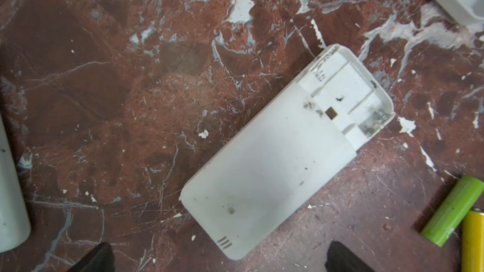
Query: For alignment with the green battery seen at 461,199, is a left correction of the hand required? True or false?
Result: False
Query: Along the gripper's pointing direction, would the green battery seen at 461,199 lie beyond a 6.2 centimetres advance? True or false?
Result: False
